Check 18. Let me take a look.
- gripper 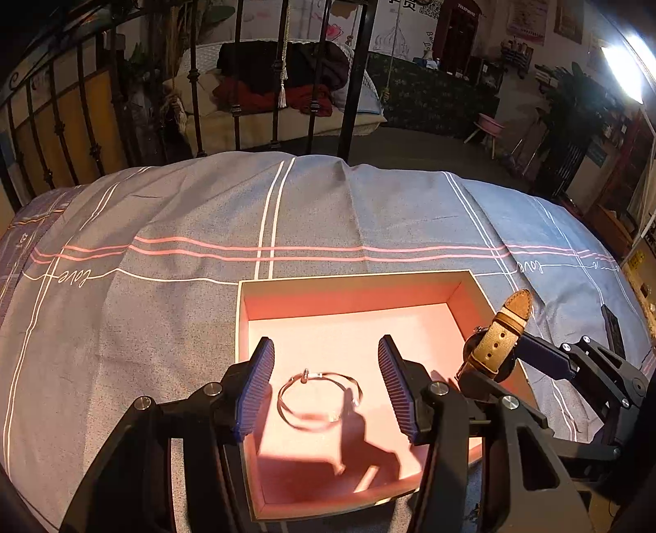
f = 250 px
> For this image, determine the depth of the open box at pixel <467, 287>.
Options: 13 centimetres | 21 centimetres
21 centimetres
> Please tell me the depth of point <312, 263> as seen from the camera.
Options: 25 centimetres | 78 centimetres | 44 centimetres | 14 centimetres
25 centimetres
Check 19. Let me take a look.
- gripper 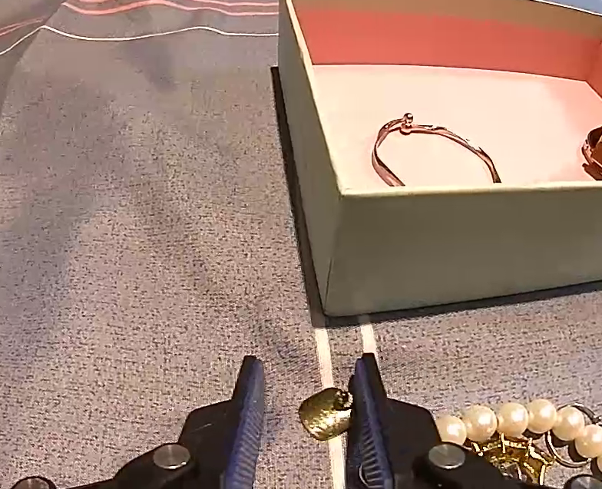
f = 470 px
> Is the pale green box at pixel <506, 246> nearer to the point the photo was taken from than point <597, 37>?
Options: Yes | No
Yes
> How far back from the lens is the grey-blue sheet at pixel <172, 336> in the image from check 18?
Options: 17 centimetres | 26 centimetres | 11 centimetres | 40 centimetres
17 centimetres
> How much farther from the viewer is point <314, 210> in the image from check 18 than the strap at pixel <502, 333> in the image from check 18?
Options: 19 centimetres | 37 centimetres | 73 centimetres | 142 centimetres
19 centimetres
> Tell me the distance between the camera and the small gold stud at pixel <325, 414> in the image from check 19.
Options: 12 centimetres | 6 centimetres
12 centimetres
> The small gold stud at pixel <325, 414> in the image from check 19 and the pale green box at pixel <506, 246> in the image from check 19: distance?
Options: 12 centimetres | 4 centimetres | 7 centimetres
7 centimetres
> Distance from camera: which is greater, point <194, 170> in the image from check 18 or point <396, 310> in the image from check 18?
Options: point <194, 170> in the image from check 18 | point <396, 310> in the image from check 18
point <194, 170> in the image from check 18
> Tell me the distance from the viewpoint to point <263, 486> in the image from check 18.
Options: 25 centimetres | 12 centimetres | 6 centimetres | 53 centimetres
12 centimetres
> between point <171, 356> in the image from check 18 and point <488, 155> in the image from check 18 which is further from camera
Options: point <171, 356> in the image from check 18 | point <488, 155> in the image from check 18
point <488, 155> in the image from check 18
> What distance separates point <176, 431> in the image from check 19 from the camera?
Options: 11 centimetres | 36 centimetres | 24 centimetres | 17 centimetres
11 centimetres
